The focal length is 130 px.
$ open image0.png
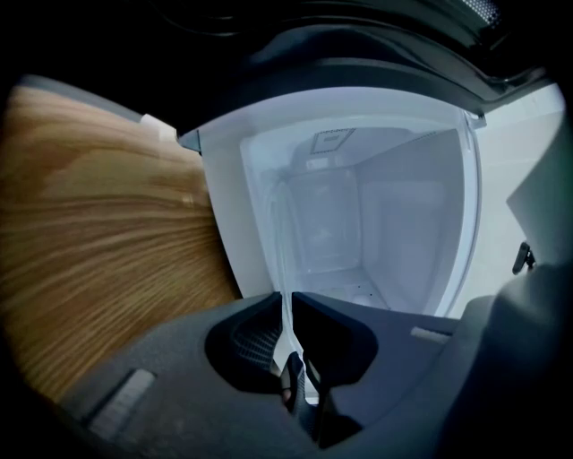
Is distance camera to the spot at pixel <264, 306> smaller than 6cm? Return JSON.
{"result": false}
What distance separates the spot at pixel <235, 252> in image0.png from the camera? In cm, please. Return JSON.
{"result_cm": 8.8}
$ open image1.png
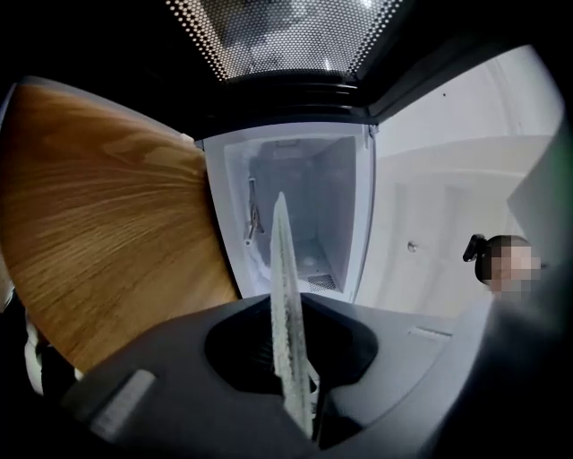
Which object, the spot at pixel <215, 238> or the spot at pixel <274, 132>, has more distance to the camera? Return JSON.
{"result": "spot at pixel <215, 238>"}
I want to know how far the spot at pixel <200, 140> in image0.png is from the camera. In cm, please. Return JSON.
{"result_cm": 7.2}
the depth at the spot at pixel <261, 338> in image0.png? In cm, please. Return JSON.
{"result_cm": 7.2}
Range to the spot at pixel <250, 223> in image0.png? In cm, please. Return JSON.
{"result_cm": 8.3}
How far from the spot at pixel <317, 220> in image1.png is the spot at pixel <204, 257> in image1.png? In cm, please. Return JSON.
{"result_cm": 36.2}
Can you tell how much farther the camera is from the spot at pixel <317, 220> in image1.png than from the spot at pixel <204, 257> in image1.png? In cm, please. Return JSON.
{"result_cm": 27.6}
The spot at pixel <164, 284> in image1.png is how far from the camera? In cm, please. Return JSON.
{"result_cm": 10.1}
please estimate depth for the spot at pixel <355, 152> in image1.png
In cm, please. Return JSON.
{"result_cm": 15.7}
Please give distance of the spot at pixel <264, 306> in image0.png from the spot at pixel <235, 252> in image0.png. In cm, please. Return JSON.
{"result_cm": 4.1}
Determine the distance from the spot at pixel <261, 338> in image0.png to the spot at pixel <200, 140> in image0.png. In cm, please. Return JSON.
{"result_cm": 13.6}
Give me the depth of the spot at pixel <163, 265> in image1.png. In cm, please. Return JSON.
{"result_cm": 10.4}
